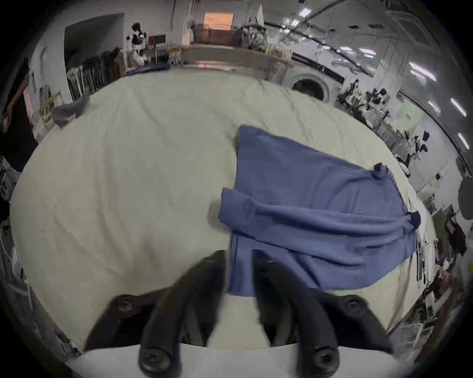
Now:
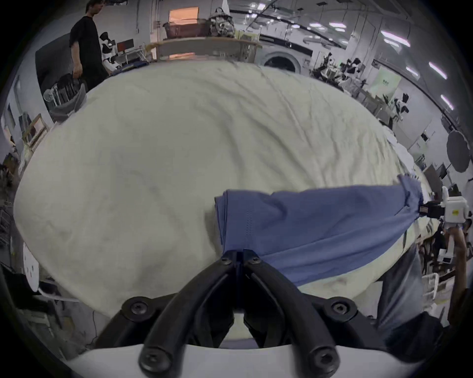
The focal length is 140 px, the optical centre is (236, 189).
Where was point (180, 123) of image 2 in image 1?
[167, 204]
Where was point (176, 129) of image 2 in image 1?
[160, 217]
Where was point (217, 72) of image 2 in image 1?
[238, 99]
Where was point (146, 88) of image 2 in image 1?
[146, 113]
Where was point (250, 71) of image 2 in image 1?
[276, 100]
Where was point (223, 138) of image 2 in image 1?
[218, 247]
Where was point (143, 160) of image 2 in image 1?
[121, 259]
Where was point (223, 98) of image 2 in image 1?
[233, 156]
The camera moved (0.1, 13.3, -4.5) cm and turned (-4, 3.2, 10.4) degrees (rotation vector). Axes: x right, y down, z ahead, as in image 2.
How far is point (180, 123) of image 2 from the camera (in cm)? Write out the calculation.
In image 1: (167, 204)
Lens distortion: too large to triangulate
Depth ~ 20.2 cm
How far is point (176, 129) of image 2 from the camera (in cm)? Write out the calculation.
In image 1: (160, 217)
Lens distortion: too large to triangulate
Depth ~ 19.2 cm
